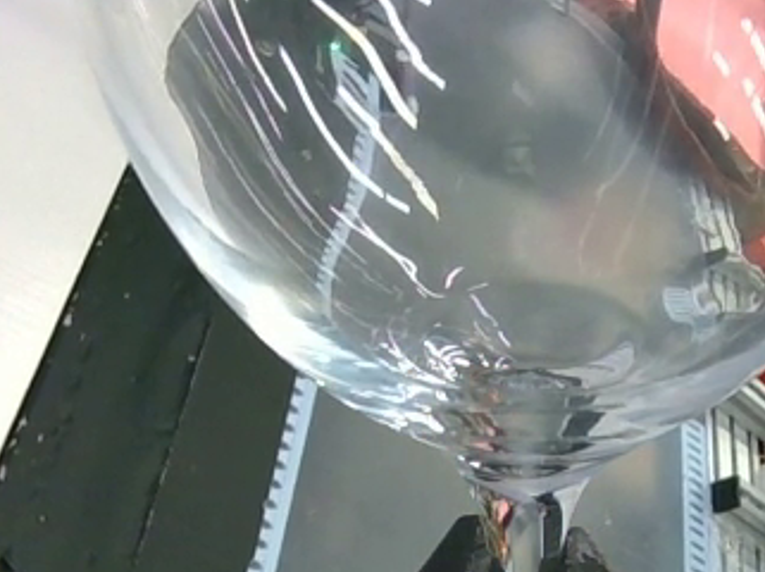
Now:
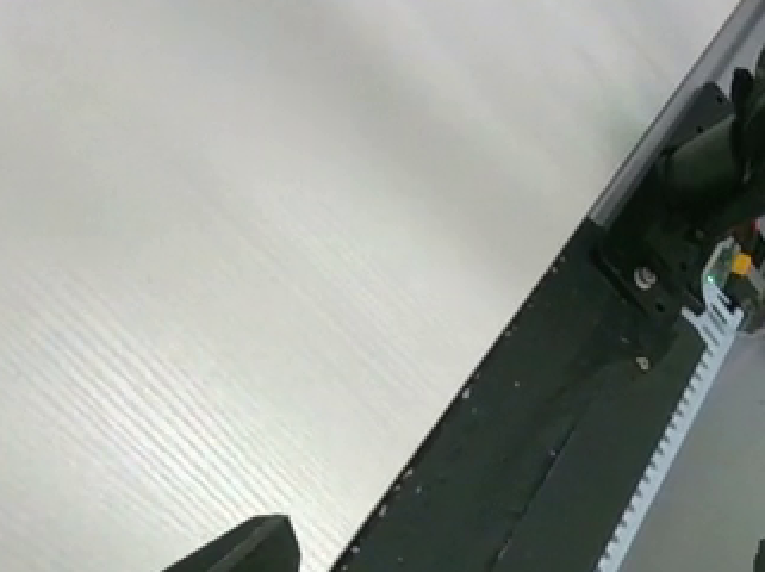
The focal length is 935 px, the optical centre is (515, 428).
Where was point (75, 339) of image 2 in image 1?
out of view
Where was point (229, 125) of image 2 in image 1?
out of view
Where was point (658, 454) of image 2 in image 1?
hidden
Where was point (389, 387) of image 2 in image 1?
out of view
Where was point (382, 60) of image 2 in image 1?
out of view
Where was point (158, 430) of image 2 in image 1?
out of view
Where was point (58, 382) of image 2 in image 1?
out of view
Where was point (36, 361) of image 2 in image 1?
out of view
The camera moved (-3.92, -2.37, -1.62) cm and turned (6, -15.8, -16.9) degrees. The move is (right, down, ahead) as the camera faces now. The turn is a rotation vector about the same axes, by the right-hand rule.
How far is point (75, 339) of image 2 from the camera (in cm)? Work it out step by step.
Same point in image 1: out of view, so can't triangulate
Depth by eye ≈ 35.1 cm
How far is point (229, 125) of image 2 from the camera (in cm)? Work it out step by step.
Same point in image 1: out of view, so can't triangulate
Depth by eye ≈ 41.0 cm
